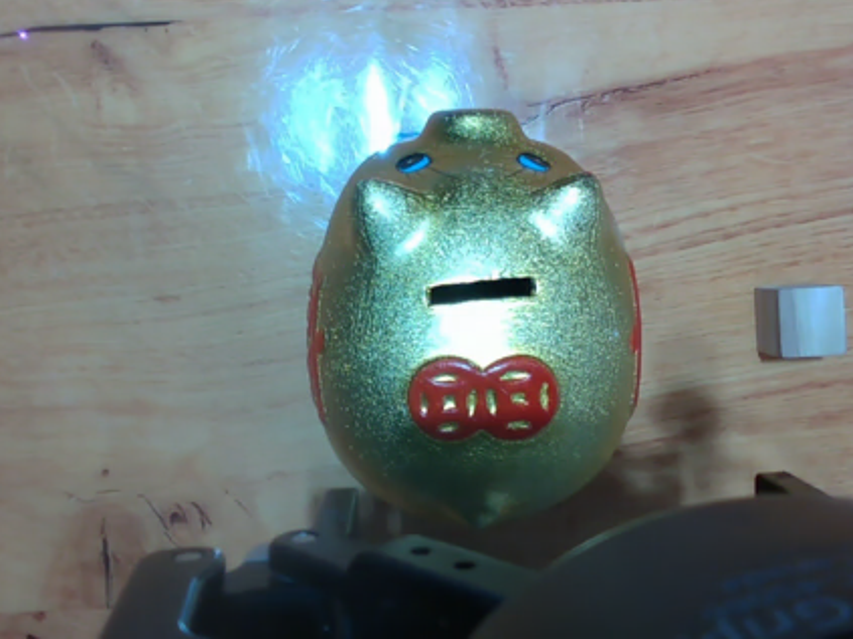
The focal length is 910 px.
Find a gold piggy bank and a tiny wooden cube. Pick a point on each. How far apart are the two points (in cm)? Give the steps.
Gold piggy bank: at (474, 303), depth ≈ 30.8 cm
Tiny wooden cube: at (797, 309), depth ≈ 39.5 cm
Offset across the image ≈ 14.7 cm
Depth offset = 39.5 - 30.8 = 8.7 cm
Straight-line distance = √(offset across the image² + depth offset²) = √(14.7² + 8.7²) = 17.1 cm
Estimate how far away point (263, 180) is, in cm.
42.6
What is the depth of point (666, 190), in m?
0.425
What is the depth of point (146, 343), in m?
0.428
